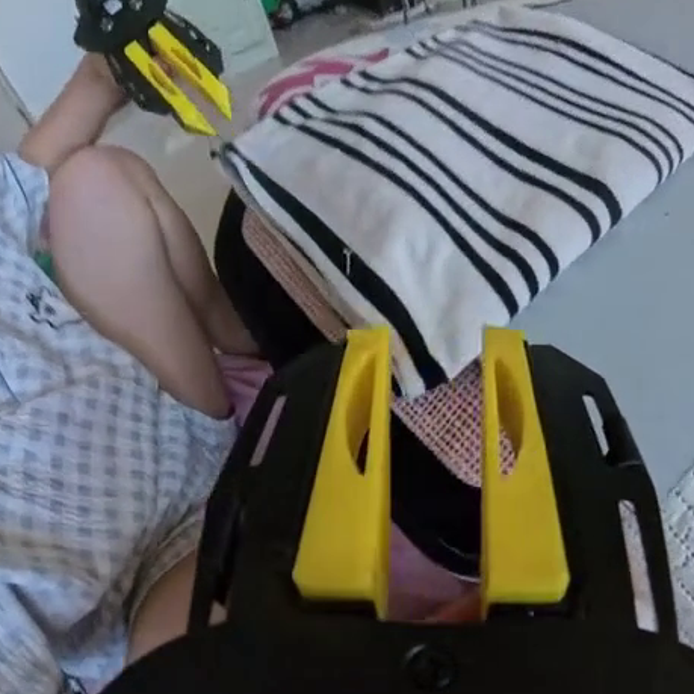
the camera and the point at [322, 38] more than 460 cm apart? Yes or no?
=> no
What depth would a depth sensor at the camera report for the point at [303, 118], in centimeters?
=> about 36.4 cm
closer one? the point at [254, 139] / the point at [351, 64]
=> the point at [254, 139]
